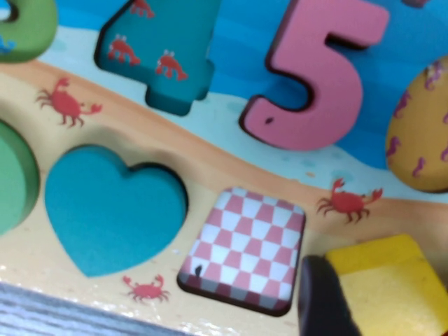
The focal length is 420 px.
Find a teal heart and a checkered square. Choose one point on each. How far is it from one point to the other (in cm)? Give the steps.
Teal heart: at (113, 211), depth: about 10.6 cm
Checkered square: at (245, 248), depth: about 12.0 cm
Gap in the image plane: about 3.6 cm
Depth gap = 12.0 - 10.6 = 1.4 cm
Straight-line distance = sqrt(gap in the image plane^2 + depth gap^2) = sqrt(3.6^2 + 1.4^2) = 3.9 cm
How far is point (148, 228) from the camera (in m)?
0.11
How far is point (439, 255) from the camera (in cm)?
11.6
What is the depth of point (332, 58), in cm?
9.9
